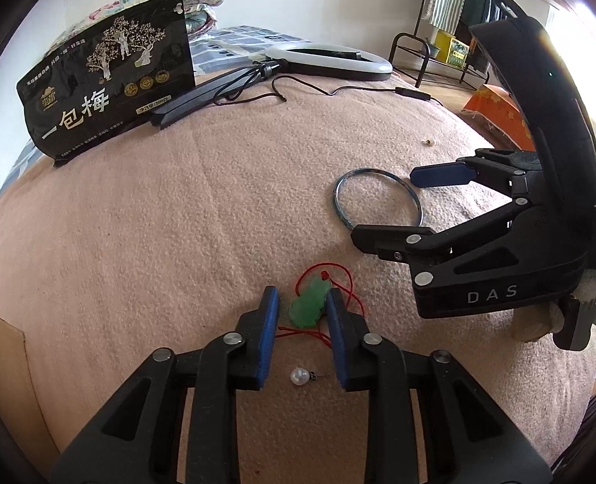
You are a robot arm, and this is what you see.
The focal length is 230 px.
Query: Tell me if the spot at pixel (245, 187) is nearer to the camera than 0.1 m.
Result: No.
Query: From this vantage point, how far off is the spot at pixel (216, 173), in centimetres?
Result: I'd estimate 16.8 cm.
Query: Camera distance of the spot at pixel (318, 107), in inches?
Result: 9.3 in.
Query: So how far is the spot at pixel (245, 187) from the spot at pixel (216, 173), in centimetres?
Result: Roughly 3.0 cm.
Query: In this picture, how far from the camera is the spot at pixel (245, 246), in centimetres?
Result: I'd estimate 13.7 cm.
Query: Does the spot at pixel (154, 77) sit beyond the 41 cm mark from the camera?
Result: No.
